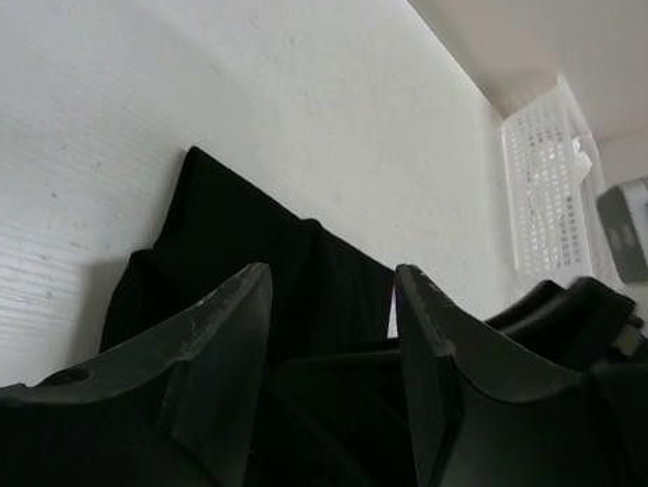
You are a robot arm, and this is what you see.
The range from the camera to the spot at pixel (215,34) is thirty-six centimetres.
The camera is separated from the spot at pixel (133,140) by twenty-nine centimetres.
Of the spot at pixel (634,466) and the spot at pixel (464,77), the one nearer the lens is the spot at pixel (634,466).
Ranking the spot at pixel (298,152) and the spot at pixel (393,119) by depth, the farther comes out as the spot at pixel (393,119).
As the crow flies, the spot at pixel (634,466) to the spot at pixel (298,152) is thirty-eight centimetres.
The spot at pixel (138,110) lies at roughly thirty centimetres from the camera.
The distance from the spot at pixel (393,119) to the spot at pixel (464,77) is twenty-six centimetres.
